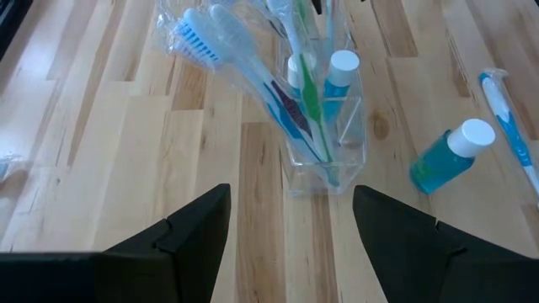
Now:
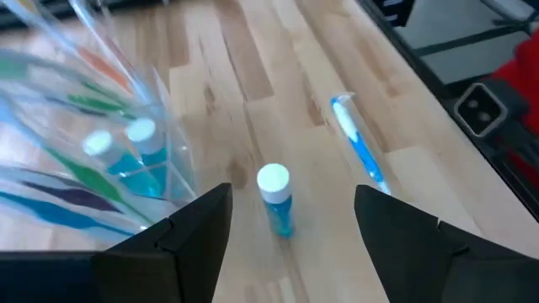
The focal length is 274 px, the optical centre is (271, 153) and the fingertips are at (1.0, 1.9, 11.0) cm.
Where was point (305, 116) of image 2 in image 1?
[450, 85]
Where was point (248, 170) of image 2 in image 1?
[390, 124]
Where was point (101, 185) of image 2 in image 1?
[312, 104]
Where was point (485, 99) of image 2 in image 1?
out of view
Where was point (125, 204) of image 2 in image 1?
[319, 127]
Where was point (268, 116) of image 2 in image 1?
[411, 76]
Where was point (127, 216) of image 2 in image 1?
[312, 140]
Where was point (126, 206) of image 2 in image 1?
[319, 130]
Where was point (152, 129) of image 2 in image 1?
[358, 62]
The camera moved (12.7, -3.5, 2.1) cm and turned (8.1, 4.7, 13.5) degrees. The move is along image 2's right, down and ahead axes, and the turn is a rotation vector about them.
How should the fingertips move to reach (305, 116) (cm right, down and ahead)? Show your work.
Same point in image 1: (450, 85)
Lens distortion: small
Corrected for the turn = (450, 85) rotated by (-8.1, -4.7, -13.5) degrees = (400, 93)
Parallax in x = 400 - 305 = 95 px
Pixels from centre = 400 - 271 = 129 px
Depth = (focal length * move right - pixels from centre * move ahead) / parallax = (274 * 12.7 - 129 * 2.1) / 95 = (3479.8 - 270.9) / 95 = 3208.9 / 95 = 33.8 cm
Right of the camera = (x - centre x) * depth / focal length = (305 - 271) * 33.8 / 274 = 4.2 cm
Down from the camera = (y - centre y) * depth / focal length = (116 - 153) * 33.8 / 274 = -4.6 cm
Offset = (right, down, depth) - fingertips = (4.2, -4.6, 33.8) - (1.0, 1.9, 11.0) = (3.2, -6.5, 22.8) cm
Between the fingers? no
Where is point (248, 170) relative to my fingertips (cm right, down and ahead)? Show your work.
Same point in image 1: (390, 124)
Lens distortion: small
Corrected for the turn = (390, 124) rotated by (-8.1, -4.7, -13.5) degrees = (358, 140)
Parallax in x = 358 - 248 = 110 px
Pixels from centre = 358 - 271 = 87 px
Depth = (focal length * move right - pixels from centre * move ahead) / parallax = (274 * 12.7 - 87 * 2.1) / 110 = (3479.8 - 182.7) / 110 = 3297.1 / 110 = 30.0 cm
Right of the camera = (x - centre x) * depth / focal length = (248 - 271) * 30.0 / 274 = -2.5 cm
Down from the camera = (y - centre y) * depth / focal length = (170 - 153) * 30.0 / 274 = 1.9 cm
Offset = (right, down, depth) - fingertips = (-2.5, 1.9, 30.0) - (1.0, 1.9, 11.0) = (-3.5, 0.0, 19.0) cm
Between the fingers? no
